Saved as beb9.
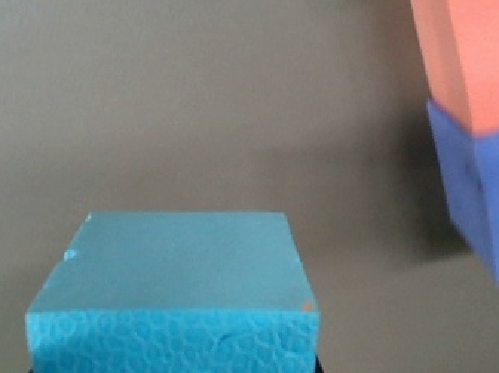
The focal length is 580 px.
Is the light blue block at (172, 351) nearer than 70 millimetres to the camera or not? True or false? false
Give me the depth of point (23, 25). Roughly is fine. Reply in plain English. Looking through the camera, point (23, 25) is about 246 millimetres away.
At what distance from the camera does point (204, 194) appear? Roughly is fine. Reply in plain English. The z-distance from the camera to point (204, 194) is 272 millimetres.
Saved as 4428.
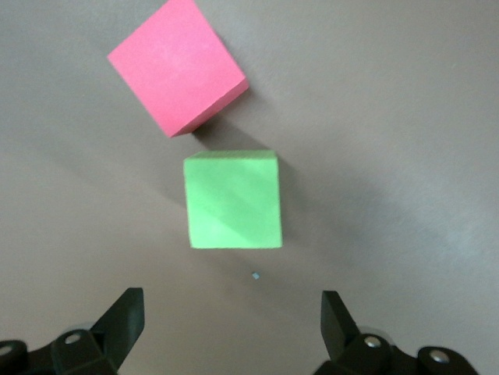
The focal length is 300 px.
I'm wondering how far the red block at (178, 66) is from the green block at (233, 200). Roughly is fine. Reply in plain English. The actual distance between the green block at (233, 200) and the red block at (178, 66) is close to 86 millimetres.
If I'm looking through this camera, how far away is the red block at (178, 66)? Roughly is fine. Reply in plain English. Measured from the camera, the red block at (178, 66) is 174 millimetres away.
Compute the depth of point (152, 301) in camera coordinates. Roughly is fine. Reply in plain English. The z-distance from the camera to point (152, 301) is 282 millimetres.
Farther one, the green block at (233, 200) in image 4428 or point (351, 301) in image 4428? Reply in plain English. Between the green block at (233, 200) in image 4428 and point (351, 301) in image 4428, the one lying at greater depth is point (351, 301) in image 4428.
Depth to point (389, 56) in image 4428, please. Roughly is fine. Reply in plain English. The estimated depth of point (389, 56) in image 4428 from the camera is 225 millimetres.
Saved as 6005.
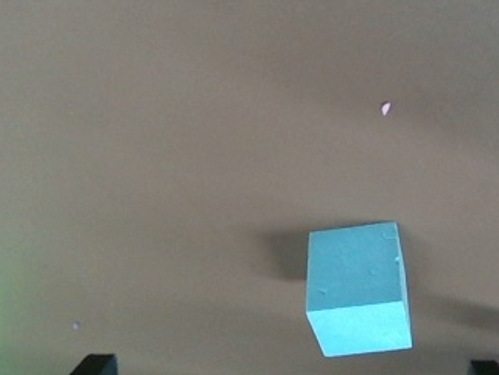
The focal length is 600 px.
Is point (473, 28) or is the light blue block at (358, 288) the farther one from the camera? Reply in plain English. Checking point (473, 28) against the light blue block at (358, 288), the farther from the camera turns out to be the light blue block at (358, 288).
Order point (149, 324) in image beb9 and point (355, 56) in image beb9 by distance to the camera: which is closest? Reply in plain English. Of point (149, 324) in image beb9 and point (355, 56) in image beb9, nearest the camera position is point (149, 324) in image beb9.
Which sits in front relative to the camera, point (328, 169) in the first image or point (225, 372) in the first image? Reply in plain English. Out of point (328, 169) in the first image and point (225, 372) in the first image, closest to the camera is point (225, 372) in the first image.
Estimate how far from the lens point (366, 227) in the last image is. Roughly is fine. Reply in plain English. The distance between the lens and point (366, 227) in the last image is 385 millimetres.
